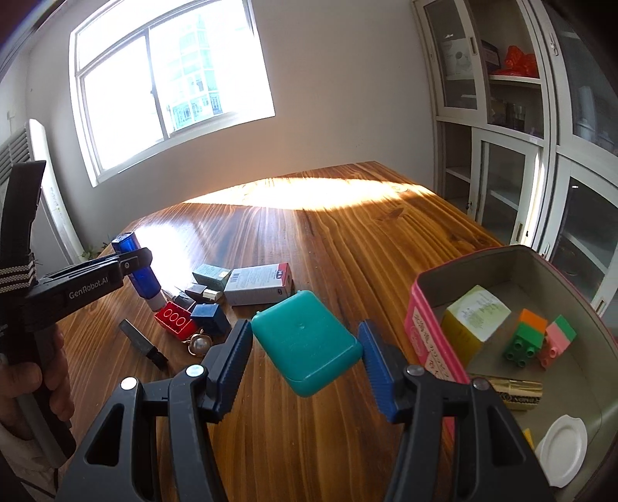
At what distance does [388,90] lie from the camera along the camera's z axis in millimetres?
1009

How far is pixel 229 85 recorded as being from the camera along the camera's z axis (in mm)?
1001

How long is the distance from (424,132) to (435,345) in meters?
1.47

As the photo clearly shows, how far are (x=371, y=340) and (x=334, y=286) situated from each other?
0.18m

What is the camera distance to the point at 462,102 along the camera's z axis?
89.8 centimetres

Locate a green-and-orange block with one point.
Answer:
(525, 338)

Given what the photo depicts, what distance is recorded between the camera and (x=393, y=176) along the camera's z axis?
59.1cm

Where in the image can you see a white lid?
(562, 450)

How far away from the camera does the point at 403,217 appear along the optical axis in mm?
389

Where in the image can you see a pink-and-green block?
(558,340)

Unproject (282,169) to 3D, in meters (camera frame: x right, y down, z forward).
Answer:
(-0.125, -0.527, 1.242)

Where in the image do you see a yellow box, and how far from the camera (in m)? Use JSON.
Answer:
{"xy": [473, 321], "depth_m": 0.144}

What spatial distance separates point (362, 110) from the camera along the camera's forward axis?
108.0 centimetres

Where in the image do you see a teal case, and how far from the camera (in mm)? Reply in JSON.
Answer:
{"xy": [307, 342], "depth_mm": 106}

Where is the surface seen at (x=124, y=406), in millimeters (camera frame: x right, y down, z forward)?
(-56, 44, 48)

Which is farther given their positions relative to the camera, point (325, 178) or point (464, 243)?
point (325, 178)

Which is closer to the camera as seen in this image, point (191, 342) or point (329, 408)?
point (329, 408)

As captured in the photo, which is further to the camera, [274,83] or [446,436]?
[274,83]

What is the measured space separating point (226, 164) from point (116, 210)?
0.87 meters

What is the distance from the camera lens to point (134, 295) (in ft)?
1.10

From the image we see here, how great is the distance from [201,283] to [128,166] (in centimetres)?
145.9

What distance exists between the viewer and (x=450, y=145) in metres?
1.15
